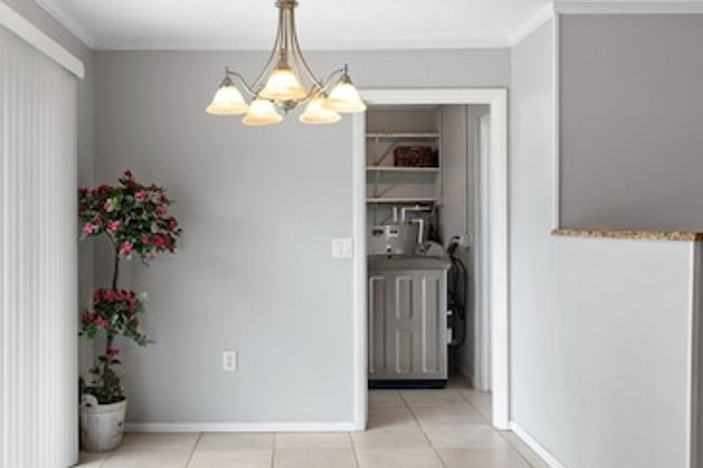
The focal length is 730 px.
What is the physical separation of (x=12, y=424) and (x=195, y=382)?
1.50 m

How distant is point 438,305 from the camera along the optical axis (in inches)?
220

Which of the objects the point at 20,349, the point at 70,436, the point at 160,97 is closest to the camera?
the point at 20,349

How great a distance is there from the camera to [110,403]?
3939mm

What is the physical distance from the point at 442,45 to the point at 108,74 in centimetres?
199

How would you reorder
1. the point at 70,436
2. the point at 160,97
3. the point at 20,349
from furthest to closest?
the point at 160,97 → the point at 70,436 → the point at 20,349

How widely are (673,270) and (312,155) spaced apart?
90.3 inches

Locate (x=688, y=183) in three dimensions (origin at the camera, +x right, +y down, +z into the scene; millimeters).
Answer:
(1709, -254, 3873)

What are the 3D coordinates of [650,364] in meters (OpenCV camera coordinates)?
(1.08, 0.48, 2.75)

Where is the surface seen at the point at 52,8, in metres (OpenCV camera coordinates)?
(-1.47, -1.11, 3.52)

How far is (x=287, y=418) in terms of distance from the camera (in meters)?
4.39

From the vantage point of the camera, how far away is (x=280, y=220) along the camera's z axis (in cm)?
435

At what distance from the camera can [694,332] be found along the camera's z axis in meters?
2.47

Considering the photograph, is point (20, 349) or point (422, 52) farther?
point (422, 52)

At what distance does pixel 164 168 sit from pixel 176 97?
0.43 meters

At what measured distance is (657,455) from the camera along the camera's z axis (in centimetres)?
270

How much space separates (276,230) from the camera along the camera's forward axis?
435 cm

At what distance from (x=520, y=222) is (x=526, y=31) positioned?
3.53 ft

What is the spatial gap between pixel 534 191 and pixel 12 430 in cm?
288

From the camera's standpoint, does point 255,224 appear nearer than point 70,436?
No

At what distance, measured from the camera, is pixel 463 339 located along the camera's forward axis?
20.0ft

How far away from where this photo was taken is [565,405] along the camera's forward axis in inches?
142

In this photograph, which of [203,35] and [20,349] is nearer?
[20,349]
